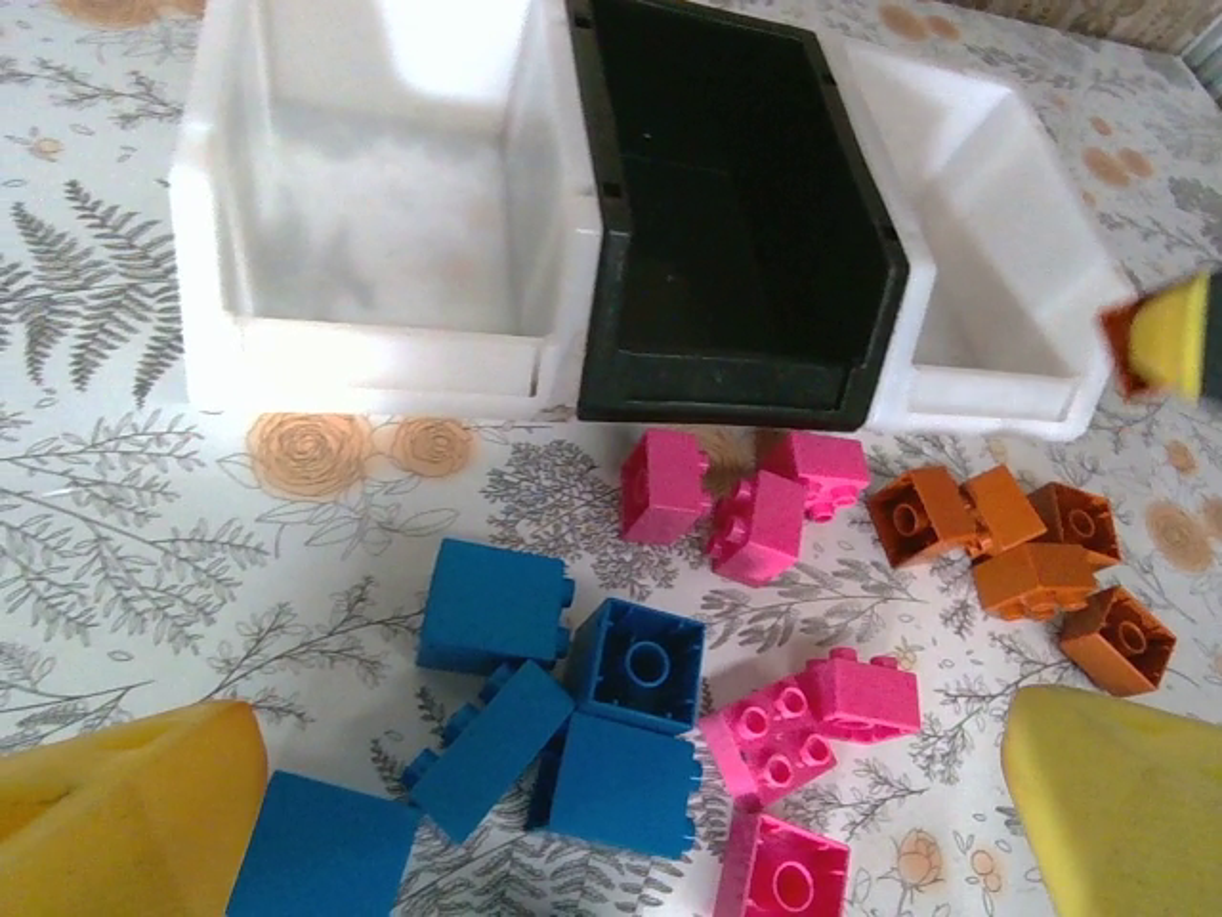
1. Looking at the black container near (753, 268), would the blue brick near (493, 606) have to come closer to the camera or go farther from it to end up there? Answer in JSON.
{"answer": "farther"}
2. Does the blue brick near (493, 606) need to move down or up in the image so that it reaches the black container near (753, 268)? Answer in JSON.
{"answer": "up"}
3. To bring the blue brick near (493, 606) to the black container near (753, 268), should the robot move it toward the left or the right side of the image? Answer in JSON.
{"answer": "right"}
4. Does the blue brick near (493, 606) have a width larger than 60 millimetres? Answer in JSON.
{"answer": false}
